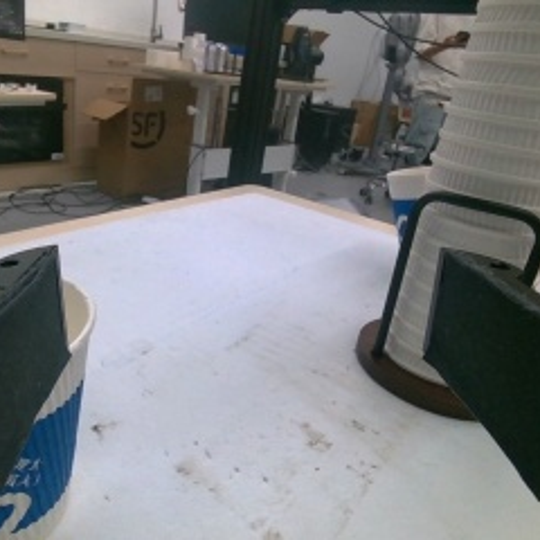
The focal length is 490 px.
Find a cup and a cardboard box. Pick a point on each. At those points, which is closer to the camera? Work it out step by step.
Cup: at (406, 178), depth ≈ 43.9 cm
Cardboard box: at (145, 124), depth ≈ 259.5 cm
Depths: 43.9 < 259.5
Closer: cup
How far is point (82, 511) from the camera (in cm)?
20.8
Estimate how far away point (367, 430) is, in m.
0.275
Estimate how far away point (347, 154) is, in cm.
402.7
